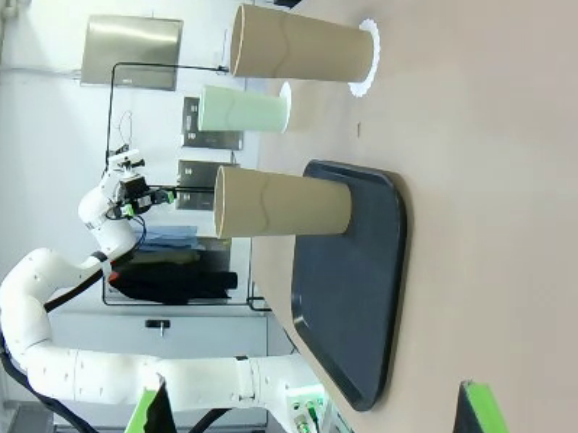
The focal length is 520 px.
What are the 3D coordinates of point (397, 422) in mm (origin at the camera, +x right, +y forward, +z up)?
(107, 483, -202)

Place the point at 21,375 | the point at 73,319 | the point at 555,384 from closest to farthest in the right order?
1. the point at 555,384
2. the point at 21,375
3. the point at 73,319

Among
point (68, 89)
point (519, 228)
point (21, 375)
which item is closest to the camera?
point (519, 228)

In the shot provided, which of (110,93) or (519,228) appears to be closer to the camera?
(519,228)

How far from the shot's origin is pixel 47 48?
3798 millimetres

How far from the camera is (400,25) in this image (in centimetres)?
52.5

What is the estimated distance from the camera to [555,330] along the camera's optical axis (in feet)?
0.964

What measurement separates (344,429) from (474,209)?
2.399ft

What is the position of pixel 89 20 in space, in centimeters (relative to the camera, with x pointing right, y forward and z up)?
(-161.7, 385.9, 160.1)

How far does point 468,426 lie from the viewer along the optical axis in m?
0.116

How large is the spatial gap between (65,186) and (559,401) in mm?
4267

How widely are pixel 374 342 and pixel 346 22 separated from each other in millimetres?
420

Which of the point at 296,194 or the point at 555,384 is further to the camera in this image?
the point at 296,194

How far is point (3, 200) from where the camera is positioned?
3.885 m

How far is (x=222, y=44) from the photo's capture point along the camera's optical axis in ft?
13.803

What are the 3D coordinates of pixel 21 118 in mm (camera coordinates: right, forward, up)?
(-2164, 3831, 824)

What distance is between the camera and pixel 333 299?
2.179 ft

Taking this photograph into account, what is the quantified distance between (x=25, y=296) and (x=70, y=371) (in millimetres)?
197

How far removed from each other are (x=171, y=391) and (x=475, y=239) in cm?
75.6

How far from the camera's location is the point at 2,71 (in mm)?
3717

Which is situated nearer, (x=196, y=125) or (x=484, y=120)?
(x=484, y=120)

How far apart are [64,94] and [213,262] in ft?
6.215

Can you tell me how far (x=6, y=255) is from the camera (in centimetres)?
395.9
